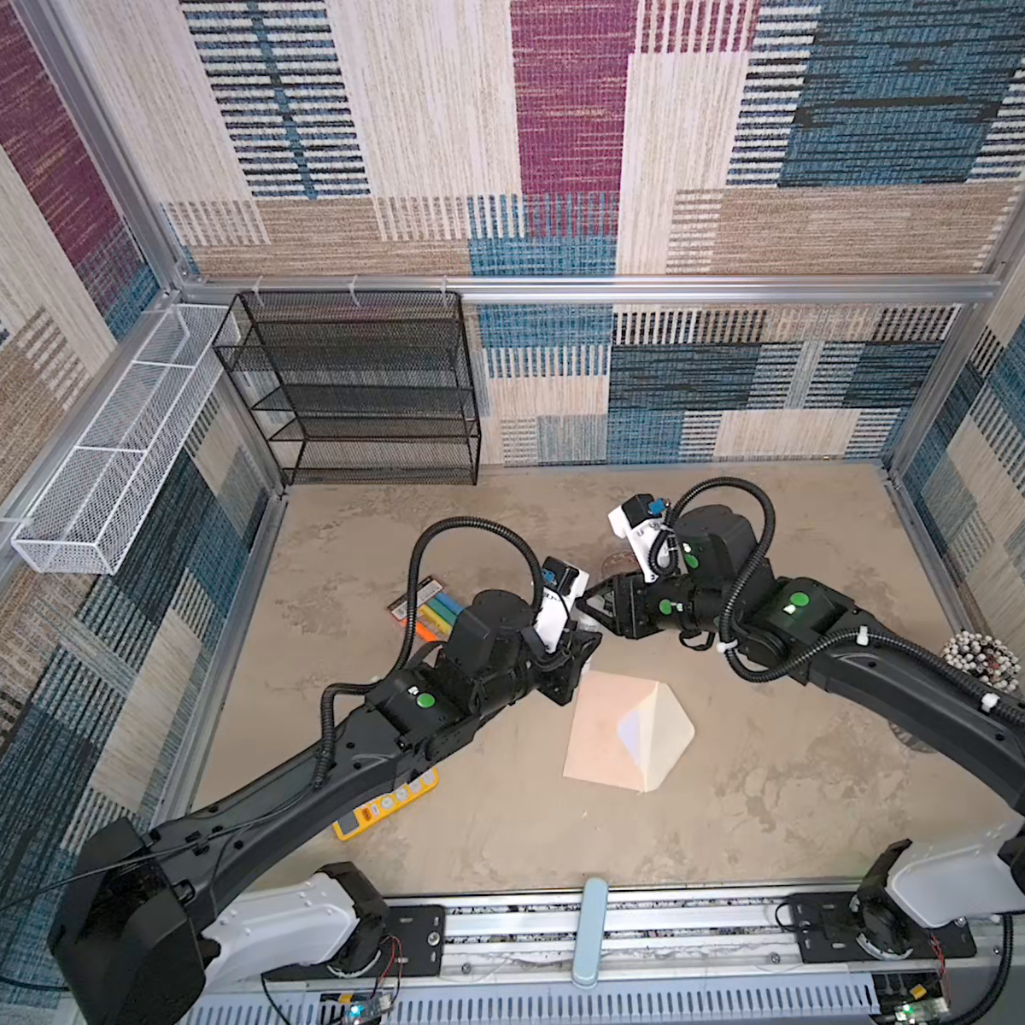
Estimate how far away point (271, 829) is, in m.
0.454
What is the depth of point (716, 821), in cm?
83.4
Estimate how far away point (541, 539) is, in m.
1.127
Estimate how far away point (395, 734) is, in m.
0.529
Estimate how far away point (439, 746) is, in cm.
54.7
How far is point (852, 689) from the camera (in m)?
0.530
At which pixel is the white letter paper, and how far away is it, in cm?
(635, 728), 91.5 cm
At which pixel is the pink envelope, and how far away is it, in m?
(628, 733), 0.910 m
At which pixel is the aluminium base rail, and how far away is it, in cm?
(740, 952), 74.4 cm
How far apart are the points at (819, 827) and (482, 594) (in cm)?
56.5
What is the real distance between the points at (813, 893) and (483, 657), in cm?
52.8
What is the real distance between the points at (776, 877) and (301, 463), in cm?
96.4
